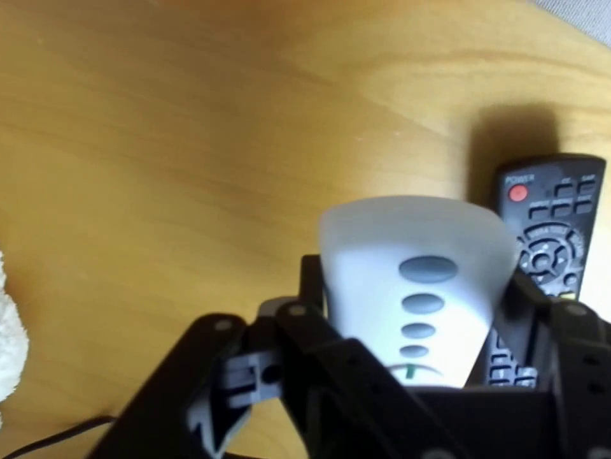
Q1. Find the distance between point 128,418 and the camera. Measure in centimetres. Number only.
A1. 8.7

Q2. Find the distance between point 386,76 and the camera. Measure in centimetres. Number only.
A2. 20.7

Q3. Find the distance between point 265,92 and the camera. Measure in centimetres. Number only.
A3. 20.7

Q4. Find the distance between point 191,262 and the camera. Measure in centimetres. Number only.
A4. 24.3

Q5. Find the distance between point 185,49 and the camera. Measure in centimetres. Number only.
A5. 19.7

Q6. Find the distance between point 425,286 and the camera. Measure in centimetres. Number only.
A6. 14.7

